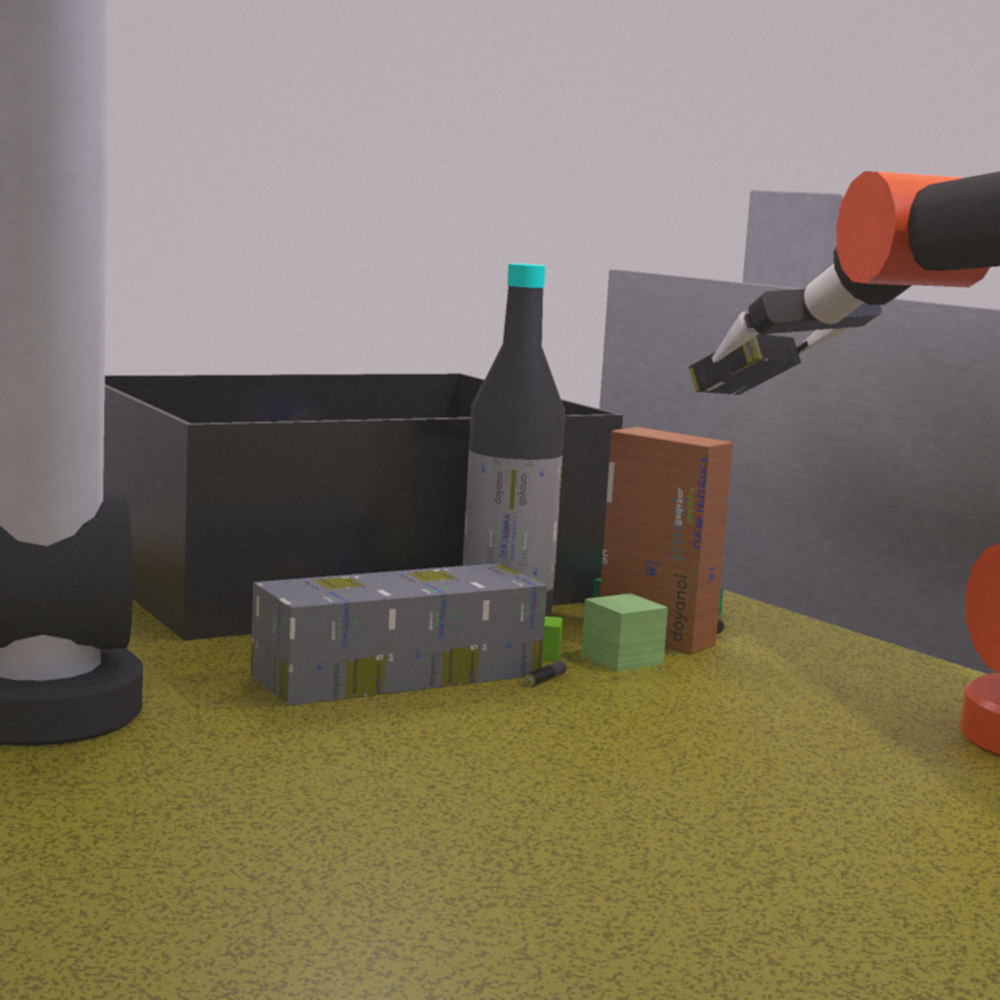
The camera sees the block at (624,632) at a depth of 1.2 m.
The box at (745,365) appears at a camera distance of 1.5 m.
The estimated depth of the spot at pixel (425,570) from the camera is 1.2 m.
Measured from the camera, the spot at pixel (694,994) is 0.7 m away.
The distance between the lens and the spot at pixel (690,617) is 1.2 m.
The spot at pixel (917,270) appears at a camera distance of 1.2 m.
